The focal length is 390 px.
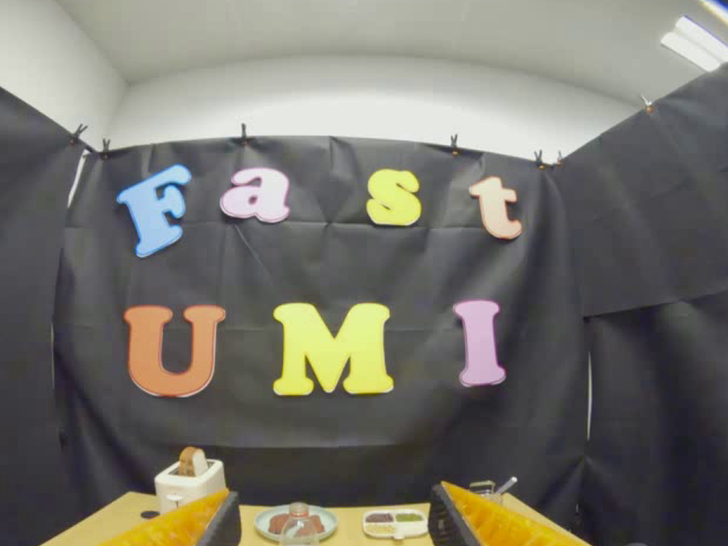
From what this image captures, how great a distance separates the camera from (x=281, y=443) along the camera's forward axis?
0.951 m

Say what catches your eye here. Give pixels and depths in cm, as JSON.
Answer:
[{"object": "toaster", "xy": [190, 484], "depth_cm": 63.2}, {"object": "round plate", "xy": [262, 523], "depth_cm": 68.4}, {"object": "divided tray", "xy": [394, 523], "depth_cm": 71.8}]

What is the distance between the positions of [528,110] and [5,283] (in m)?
2.431

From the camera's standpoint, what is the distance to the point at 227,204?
4.097 feet

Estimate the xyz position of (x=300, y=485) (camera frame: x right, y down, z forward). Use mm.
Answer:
(-171, 669, 908)

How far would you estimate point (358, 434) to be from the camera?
0.999 meters

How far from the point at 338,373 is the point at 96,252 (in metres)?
0.935

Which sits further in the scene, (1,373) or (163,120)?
(163,120)

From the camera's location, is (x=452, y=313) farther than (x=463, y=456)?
Yes

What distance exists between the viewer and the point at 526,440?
1.068m

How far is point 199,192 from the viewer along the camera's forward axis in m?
1.258

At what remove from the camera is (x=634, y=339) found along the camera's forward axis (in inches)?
39.61

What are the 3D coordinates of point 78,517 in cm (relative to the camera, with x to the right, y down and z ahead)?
(-91.6, 83.8, 72.9)

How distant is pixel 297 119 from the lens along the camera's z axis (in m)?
1.588

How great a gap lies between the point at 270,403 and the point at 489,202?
111.5cm

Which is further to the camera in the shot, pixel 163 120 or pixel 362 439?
pixel 163 120

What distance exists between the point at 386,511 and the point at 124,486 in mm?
800

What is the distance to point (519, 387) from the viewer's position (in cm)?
113.7
